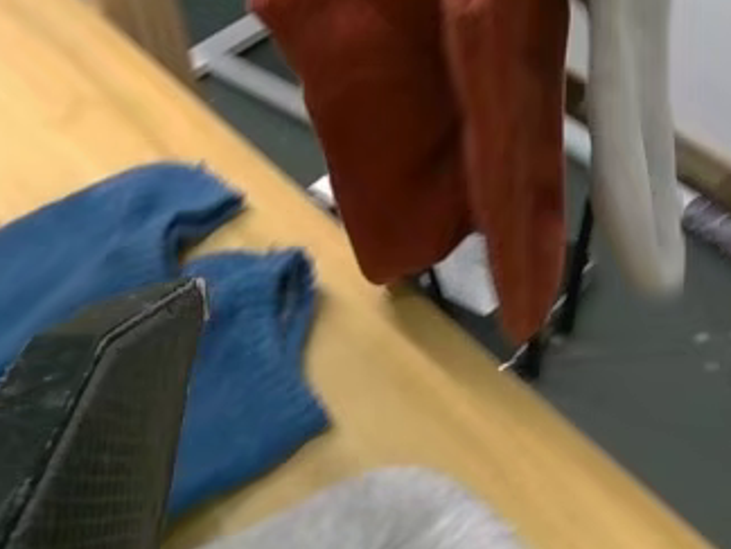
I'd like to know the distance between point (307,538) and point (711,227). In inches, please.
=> about 41.9 in
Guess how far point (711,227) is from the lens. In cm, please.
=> about 119.9 cm
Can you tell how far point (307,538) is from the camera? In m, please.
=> about 0.268 m
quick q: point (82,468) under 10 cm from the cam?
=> yes
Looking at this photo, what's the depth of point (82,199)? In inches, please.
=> about 14.6 in
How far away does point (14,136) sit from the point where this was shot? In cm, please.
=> about 41.4 cm
